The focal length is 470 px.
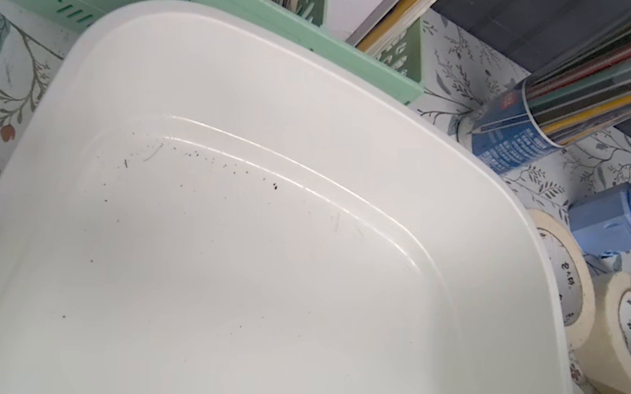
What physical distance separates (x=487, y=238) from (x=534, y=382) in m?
0.09

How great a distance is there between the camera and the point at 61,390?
221mm

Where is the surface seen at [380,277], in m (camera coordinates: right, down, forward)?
(0.046, 0.059, 0.371)

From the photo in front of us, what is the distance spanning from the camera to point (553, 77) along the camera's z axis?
0.44 meters

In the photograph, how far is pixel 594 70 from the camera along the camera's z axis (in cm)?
41.1

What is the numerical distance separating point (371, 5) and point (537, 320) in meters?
0.23

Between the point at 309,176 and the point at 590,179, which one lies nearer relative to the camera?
the point at 309,176

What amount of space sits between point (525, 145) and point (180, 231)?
32.1 centimetres

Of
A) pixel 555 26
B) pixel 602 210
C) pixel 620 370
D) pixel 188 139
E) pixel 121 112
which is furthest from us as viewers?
pixel 555 26

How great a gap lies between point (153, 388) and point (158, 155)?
13.6cm

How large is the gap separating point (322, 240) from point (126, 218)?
14.2 cm

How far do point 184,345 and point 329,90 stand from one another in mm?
166

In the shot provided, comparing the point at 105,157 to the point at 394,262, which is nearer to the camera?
the point at 105,157

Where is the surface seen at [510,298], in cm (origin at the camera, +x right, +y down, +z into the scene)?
(13.2, 6.8, 35.4)

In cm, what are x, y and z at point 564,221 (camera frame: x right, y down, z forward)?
(25.9, 2.8, 55.7)

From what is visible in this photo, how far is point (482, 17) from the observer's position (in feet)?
1.99

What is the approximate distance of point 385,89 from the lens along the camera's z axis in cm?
33.1

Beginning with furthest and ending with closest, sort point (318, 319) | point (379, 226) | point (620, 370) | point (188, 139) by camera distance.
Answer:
point (620, 370) → point (379, 226) → point (318, 319) → point (188, 139)

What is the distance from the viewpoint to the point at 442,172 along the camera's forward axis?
0.34 m

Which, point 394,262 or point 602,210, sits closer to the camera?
point 394,262

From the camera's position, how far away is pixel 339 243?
35.8 centimetres

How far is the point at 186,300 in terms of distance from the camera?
0.907 feet

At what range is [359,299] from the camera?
0.35 meters
